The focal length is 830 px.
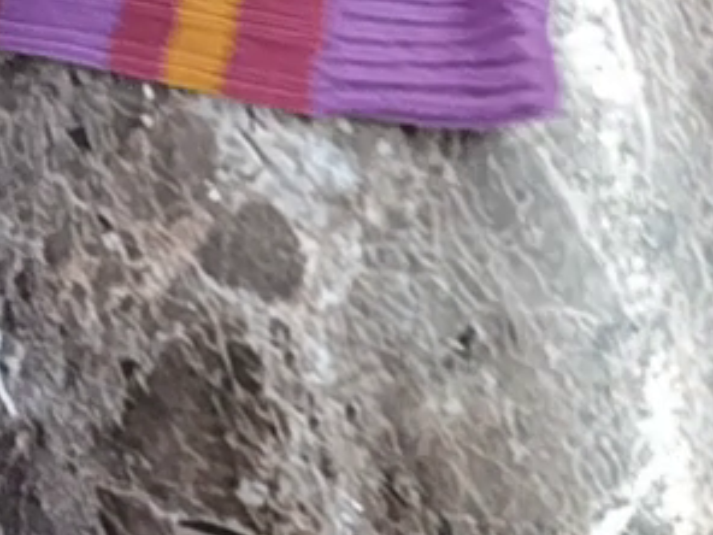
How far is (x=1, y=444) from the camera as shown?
136mm

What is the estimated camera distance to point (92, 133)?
13.3cm

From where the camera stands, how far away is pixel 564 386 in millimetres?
137

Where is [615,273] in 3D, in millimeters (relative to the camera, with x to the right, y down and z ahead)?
(44, 1, 136)

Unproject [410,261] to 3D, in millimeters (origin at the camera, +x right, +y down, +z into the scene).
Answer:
(9, -1, 135)

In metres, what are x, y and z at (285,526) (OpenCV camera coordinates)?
(-0.013, 0.044, 0.138)

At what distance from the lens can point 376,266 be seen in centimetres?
13.5

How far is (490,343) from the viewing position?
13.6 centimetres

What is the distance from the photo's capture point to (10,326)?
0.135 metres

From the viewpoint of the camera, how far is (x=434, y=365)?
0.448 feet

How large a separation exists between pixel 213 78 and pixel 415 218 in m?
0.040

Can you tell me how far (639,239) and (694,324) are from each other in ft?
0.061

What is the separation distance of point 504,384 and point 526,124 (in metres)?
0.044

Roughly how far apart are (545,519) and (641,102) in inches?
2.95

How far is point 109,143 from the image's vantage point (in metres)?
0.133

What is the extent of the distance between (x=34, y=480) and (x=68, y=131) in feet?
0.199

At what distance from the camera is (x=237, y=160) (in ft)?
0.439
